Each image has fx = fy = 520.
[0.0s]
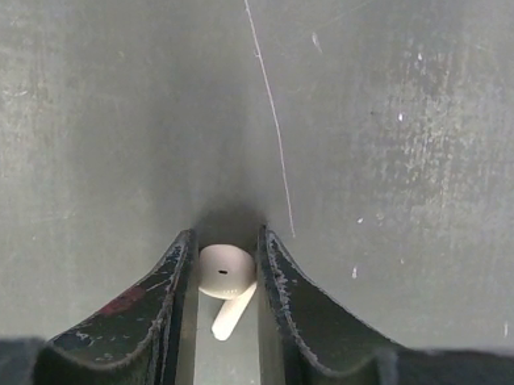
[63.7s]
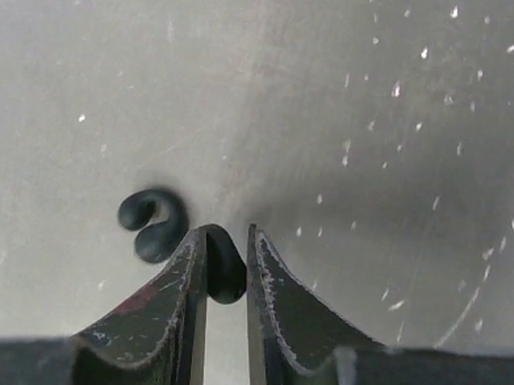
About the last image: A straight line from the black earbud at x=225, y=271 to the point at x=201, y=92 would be 59 mm long.
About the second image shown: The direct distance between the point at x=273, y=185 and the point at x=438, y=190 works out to 50 mm.
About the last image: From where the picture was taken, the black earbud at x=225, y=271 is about 155 mm away.
